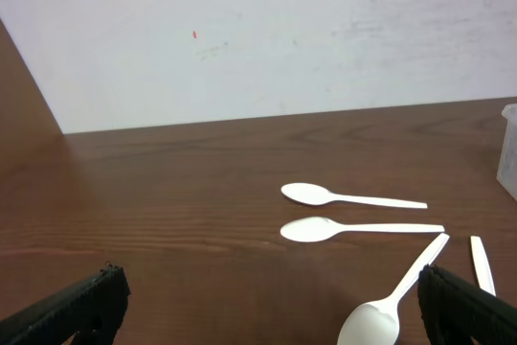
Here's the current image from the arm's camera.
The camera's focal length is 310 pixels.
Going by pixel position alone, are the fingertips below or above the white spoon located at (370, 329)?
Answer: Above
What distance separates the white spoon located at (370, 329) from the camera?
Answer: 24.0 cm
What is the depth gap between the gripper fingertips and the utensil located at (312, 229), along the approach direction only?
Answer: 20.9 cm
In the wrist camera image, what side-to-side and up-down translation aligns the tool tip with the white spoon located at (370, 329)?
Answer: Right by 7.9 cm / down by 14.2 cm
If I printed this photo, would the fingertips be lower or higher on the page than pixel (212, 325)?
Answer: Higher
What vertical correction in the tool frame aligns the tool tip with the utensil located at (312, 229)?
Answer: Down by 13.4 cm
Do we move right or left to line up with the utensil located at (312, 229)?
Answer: Right
